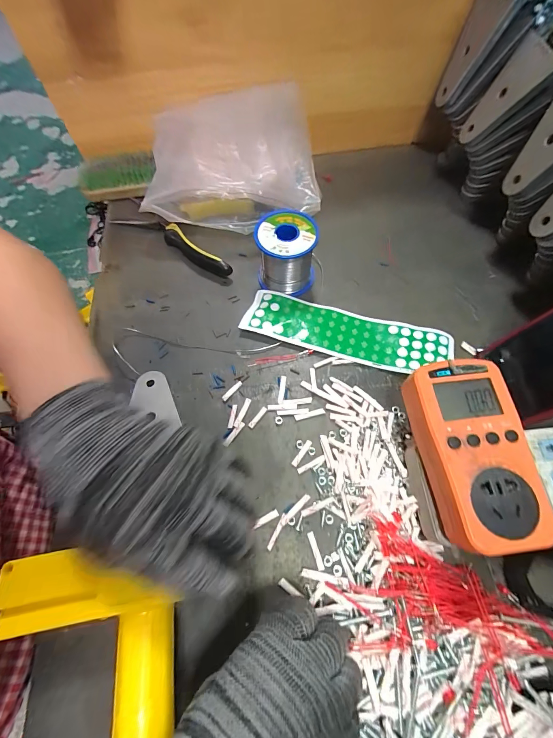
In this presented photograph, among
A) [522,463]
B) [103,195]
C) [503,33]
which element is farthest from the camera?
[103,195]

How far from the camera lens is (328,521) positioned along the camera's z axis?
255mm

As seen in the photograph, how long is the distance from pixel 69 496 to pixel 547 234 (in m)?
0.444

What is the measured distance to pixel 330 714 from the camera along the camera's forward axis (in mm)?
155

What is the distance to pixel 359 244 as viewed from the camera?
0.407 meters

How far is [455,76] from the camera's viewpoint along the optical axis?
383mm

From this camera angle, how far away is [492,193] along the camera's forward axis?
0.415m

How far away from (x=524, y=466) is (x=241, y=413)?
8.69 inches

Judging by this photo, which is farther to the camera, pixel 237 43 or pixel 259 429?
pixel 237 43

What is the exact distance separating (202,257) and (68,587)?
326 mm

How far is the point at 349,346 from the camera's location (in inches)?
12.95

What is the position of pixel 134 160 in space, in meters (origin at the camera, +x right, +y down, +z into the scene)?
(-0.194, -0.284, 0.436)

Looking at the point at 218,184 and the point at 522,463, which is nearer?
the point at 522,463

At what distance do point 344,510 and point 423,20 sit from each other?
0.582 m

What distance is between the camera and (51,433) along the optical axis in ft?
0.610

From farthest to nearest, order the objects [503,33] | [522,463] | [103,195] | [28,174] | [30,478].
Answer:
[28,174]
[103,195]
[503,33]
[30,478]
[522,463]

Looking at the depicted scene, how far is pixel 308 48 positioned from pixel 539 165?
0.938 feet

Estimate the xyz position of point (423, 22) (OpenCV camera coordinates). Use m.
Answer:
(0.185, -0.432, 0.395)

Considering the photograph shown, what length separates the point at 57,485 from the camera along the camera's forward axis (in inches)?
6.58

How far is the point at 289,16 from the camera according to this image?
1.088 feet

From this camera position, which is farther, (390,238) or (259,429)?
(390,238)

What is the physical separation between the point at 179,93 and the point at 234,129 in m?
0.094

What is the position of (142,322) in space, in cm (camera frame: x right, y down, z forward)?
(-14.9, -5.1, 35.2)
